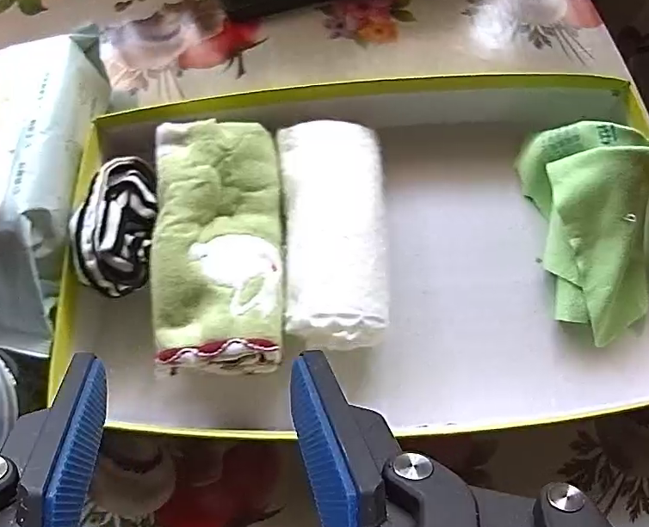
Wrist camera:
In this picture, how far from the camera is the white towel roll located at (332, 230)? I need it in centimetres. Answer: about 22.0 cm
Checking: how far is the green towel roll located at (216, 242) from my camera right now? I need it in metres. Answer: about 0.215 m
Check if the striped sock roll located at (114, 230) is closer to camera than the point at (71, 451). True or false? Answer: false
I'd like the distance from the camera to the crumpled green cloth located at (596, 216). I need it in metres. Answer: about 0.214 m
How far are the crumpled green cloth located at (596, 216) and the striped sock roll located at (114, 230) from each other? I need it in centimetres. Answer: about 21.6 cm
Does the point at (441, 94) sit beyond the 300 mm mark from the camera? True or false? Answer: false
